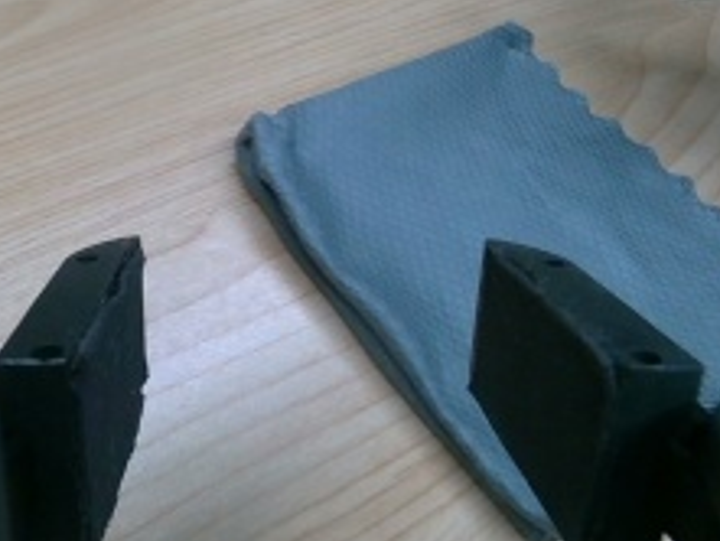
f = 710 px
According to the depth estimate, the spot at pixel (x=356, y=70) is 8.7 inches from the camera.
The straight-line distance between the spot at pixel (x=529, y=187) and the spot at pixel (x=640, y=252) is 1.4 inches.
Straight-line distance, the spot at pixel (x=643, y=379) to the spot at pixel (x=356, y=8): 7.7 inches.
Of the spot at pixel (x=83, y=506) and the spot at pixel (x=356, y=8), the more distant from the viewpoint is the spot at pixel (x=356, y=8).
